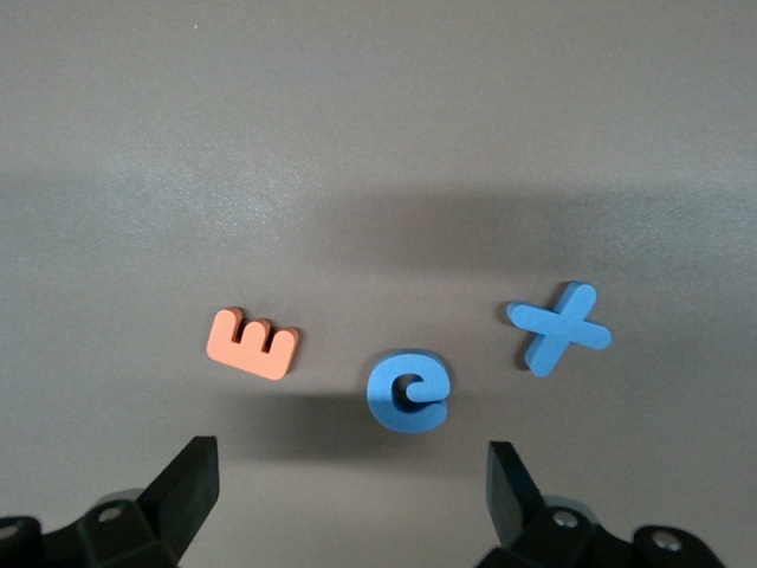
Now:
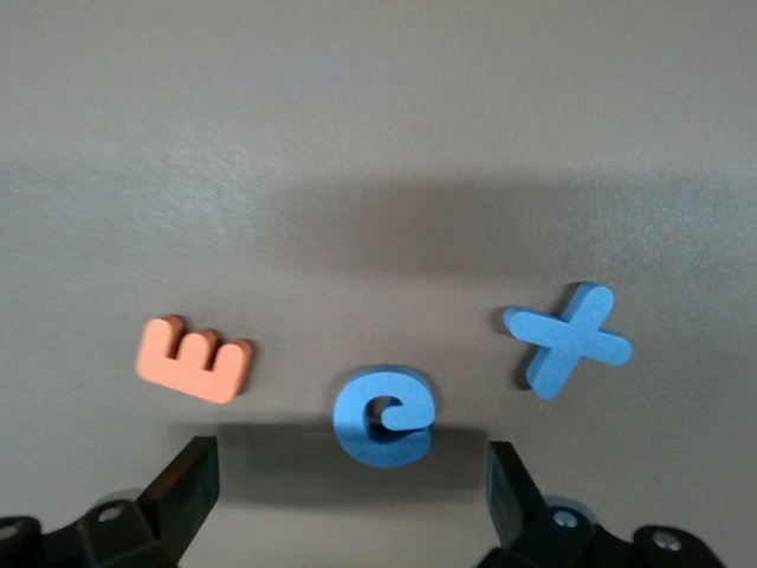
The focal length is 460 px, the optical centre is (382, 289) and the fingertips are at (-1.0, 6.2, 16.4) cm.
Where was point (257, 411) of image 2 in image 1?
[303, 386]
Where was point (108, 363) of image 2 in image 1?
[181, 347]
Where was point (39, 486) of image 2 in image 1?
[120, 448]
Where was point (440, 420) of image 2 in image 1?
[454, 394]
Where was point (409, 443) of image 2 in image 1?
[429, 412]
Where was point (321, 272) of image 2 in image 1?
[357, 272]
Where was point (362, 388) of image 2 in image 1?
[390, 368]
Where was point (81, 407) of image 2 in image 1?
[158, 383]
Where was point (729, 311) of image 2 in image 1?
[692, 306]
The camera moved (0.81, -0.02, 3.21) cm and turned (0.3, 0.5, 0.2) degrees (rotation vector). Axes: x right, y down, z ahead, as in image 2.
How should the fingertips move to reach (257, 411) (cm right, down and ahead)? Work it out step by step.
Same point in image 1: (303, 386)
Lens distortion: small
Without the rotation = (303, 386) rotated by (-0.3, -0.5, -0.2) degrees = (299, 389)
Parallax in x = 299 − 257 = 42 px
Pixels from centre = 299 − 382 = -83 px
Depth = (focal length × move right − pixels from centre × move ahead) / parallax = (460 × 0.81 − (-83) × 3.21) / 42 = (372.6 − (-266.43)) / 42 = 639.03 / 42 = 15.2 cm
Right of the camera = (x − centre x) × depth / focal length = (257 − 382) × 15.2 / 460 = -4.1 cm
Down from the camera = (y − centre y) × depth / focal length = (411 − 289) × 15.2 / 460 = 4.0 cm
Offset = (right, down, depth) − fingertips = (-4.1, 4.0, 15.2) − (-1.0, 6.2, 16.4) = (-3.1, -2.2, -1.2) cm
If I closed now, would that point be between the fingertips? no
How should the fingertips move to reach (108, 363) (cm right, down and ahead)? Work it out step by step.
Same point in image 1: (181, 347)
Lens distortion: small
Without the rotation = (181, 347) rotated by (-0.3, -0.5, -0.2) degrees = (176, 350)
Parallax in x = 176 − 108 = 68 px
Pixels from centre = 176 − 382 = -206 px
Depth = (focal length × move right − pixels from centre × move ahead) / parallax = (460 × 0.81 − (-206) × 3.21) / 68 = (372.6 − (-661.26)) / 68 = 1033.86 / 68 = 15.2 cm
Right of the camera = (x − centre x) × depth / focal length = (108 − 382) × 15.2 / 460 = -9.1 cm
Down from the camera = (y − centre y) × depth / focal length = (363 − 289) × 15.2 / 460 = 2.4 cm
Offset = (right, down, depth) − fingertips = (-9.1, 2.4, 15.2) − (-1.0, 6.2, 16.4) = (-8.1, -3.8, -1.2) cm
If I closed now, would that point be between the fingertips? no
